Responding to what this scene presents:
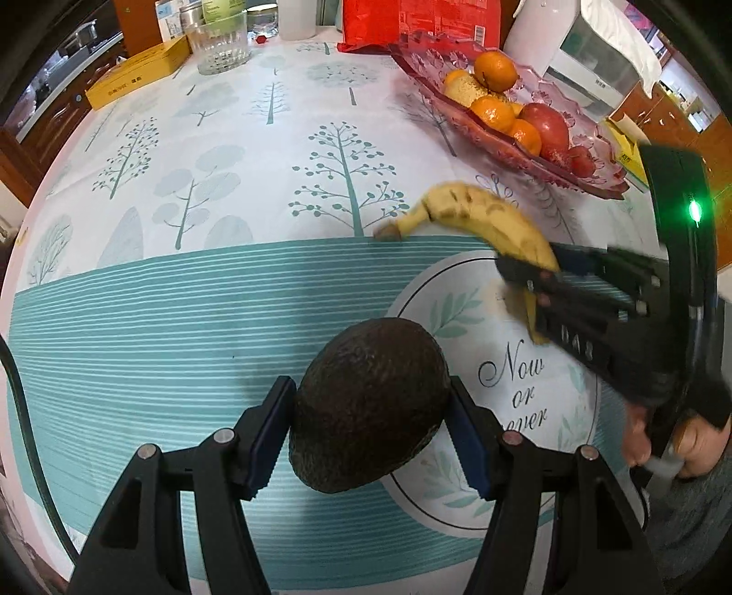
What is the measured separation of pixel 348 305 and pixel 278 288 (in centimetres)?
4.3

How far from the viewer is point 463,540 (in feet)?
0.42

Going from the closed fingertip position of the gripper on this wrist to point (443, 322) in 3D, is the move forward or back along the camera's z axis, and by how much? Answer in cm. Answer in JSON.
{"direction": "forward", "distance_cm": 4.0}

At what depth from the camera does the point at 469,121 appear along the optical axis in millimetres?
149

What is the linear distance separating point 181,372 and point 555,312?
0.21m

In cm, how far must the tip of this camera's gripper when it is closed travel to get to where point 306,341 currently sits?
4.5

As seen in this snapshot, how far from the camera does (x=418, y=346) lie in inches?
3.85

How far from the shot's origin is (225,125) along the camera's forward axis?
20.1 cm

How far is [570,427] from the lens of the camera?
0.524 ft

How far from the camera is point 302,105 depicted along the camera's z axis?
219 mm

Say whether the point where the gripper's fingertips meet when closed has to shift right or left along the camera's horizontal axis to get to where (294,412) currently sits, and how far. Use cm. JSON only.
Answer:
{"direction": "left", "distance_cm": 2.6}

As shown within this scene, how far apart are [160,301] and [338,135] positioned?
0.631 ft

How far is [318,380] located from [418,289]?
0.332ft

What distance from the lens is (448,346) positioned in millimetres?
166

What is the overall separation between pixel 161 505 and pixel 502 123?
0.28 meters

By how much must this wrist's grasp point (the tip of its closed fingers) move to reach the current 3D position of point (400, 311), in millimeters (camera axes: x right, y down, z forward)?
(22, -34, 38)

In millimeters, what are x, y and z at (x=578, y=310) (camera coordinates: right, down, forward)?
(104, 0, 107)

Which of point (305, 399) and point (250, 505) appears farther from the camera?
point (250, 505)

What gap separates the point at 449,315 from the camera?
0.565 ft

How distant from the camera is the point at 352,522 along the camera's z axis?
0.422ft

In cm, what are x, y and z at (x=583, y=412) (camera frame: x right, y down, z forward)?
(17.7, 8.2, 16.5)

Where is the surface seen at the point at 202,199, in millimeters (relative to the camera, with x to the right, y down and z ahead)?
(-122, -83, 175)

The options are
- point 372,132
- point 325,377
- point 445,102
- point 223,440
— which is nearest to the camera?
point 223,440

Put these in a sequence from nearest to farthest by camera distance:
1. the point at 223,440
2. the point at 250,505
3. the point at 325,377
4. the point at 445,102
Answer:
1. the point at 223,440
2. the point at 325,377
3. the point at 250,505
4. the point at 445,102

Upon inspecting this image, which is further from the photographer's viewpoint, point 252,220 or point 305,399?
point 252,220

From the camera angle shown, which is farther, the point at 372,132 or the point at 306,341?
the point at 372,132

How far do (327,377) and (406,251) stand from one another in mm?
115
